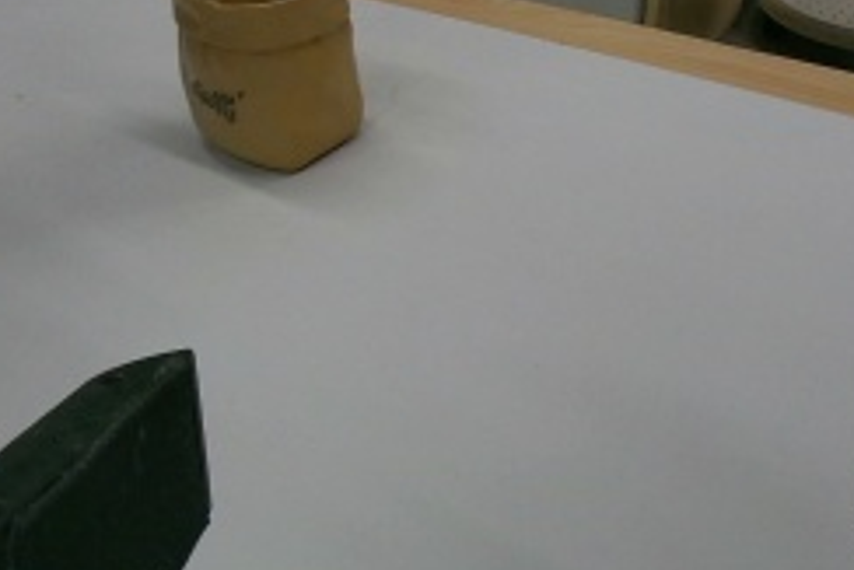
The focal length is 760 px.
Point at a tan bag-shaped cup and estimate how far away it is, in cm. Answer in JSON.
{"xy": [271, 82], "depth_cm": 31.9}
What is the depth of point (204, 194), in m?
0.341
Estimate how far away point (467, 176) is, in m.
0.344
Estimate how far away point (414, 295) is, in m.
0.286
